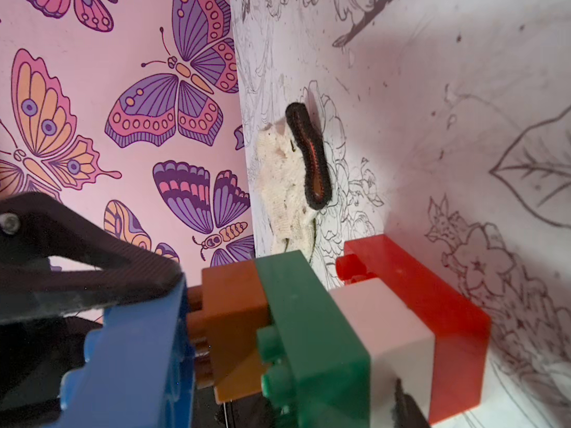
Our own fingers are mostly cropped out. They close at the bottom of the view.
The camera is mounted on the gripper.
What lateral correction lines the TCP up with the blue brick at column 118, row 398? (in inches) 1.9 in to the left
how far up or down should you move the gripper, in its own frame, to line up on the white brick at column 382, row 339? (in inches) 0.8 in up
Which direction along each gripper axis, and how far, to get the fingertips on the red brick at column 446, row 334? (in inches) 1.2 in to the right, 0.8 in up, 0.3 in forward
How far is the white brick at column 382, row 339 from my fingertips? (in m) 0.025 m
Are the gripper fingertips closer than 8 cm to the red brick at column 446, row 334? yes
